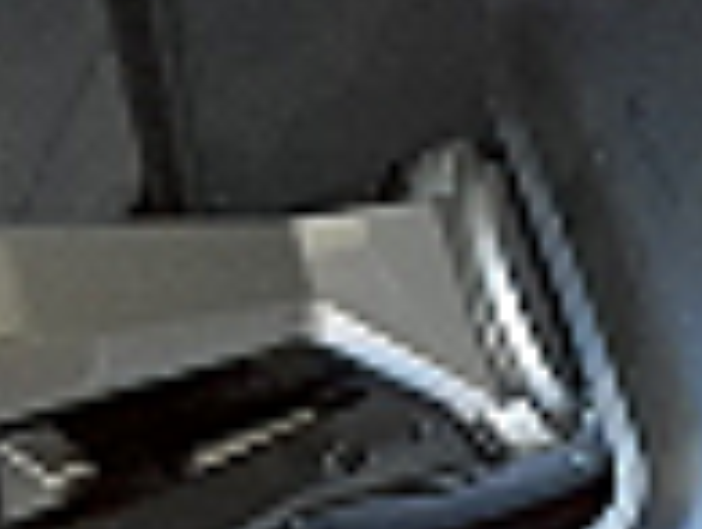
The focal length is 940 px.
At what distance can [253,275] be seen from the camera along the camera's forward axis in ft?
0.762

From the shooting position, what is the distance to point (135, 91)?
0.512m

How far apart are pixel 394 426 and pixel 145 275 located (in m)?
0.111

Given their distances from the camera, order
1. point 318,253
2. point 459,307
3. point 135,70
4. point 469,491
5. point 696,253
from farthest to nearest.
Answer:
point 135,70
point 469,491
point 696,253
point 459,307
point 318,253

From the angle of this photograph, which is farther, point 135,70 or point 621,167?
point 135,70

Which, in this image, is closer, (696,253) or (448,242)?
(448,242)

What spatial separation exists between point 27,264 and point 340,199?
1.006 ft

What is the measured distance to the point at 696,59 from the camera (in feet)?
1.244

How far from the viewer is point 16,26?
54.3 centimetres

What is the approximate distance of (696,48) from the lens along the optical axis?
1.245 ft

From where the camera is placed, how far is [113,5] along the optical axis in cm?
52.2

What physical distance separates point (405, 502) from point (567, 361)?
5.50 inches

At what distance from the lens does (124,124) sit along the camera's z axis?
0.506 meters

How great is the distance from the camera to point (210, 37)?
52.6 centimetres

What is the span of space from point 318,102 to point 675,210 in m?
0.192

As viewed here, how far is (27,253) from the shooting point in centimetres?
16.9

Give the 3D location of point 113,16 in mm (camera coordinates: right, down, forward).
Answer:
(-124, -131, 519)

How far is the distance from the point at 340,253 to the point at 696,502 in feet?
0.656

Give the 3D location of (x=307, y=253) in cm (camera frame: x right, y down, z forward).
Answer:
(-1.1, -0.3, 25.7)

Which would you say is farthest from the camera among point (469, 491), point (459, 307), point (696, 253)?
point (469, 491)

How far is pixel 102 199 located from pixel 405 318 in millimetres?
272

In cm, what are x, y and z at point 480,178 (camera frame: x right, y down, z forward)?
(4.8, -3.2, 34.7)

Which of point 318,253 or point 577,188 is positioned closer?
point 318,253
